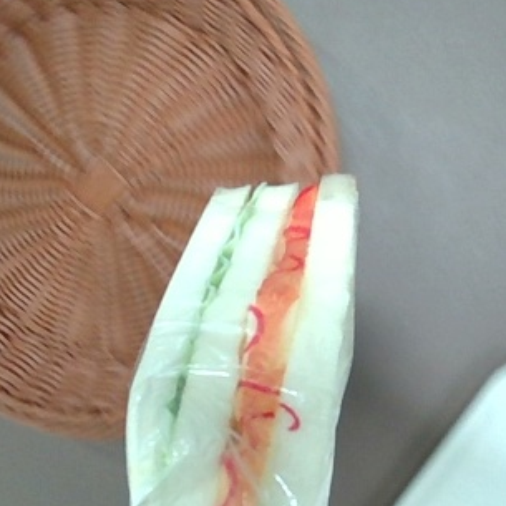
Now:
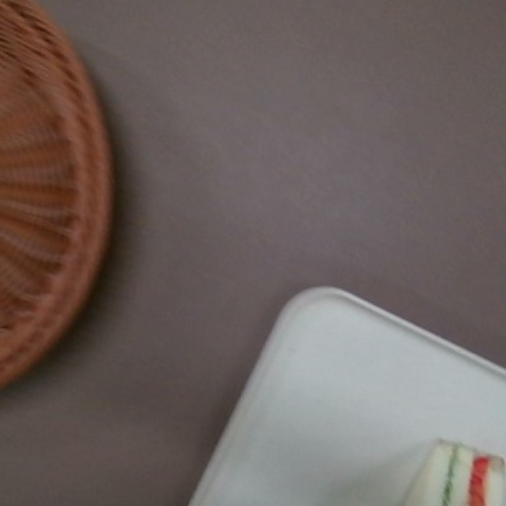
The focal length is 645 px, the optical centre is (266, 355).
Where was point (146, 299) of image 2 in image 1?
hidden
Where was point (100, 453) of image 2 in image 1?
hidden
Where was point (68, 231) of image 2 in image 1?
hidden
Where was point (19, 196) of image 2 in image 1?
hidden
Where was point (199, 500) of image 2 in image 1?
out of view
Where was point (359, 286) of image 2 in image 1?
out of view
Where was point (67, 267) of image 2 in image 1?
hidden
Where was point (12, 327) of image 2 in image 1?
hidden
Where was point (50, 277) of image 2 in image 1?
hidden
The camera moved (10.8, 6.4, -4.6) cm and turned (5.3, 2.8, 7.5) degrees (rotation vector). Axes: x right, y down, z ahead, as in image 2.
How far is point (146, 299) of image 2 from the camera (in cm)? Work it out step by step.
Same point in image 1: hidden, so can't triangulate
Depth by eye ~ 45.2 cm
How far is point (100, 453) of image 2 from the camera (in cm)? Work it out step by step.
Same point in image 1: hidden, so can't triangulate
Depth by eye ~ 46.7 cm
